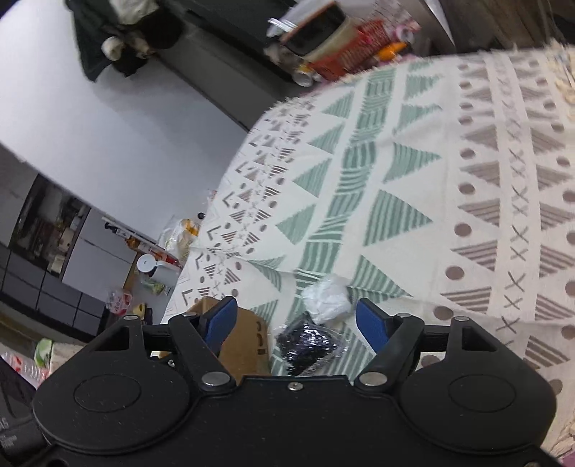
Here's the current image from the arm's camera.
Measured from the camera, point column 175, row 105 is 1317 millimeters away.
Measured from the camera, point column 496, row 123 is 224 millimeters away.
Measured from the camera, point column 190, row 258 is 582 millimeters away.
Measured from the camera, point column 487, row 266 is 191 millimeters away.
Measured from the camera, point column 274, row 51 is 612 millimeters away.
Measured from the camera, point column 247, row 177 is 558 millimeters away.
